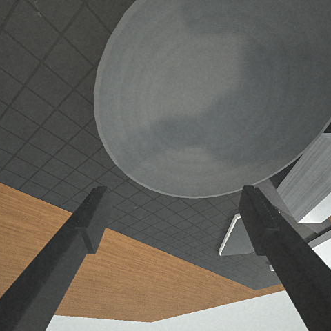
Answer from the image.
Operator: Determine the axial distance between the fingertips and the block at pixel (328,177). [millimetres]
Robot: 66 mm.
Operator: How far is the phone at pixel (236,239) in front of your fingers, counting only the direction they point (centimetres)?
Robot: 13.9 cm.
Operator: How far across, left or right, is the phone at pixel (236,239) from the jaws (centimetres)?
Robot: Right 12.2 cm.
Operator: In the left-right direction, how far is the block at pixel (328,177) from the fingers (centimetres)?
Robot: Right 15.5 cm.
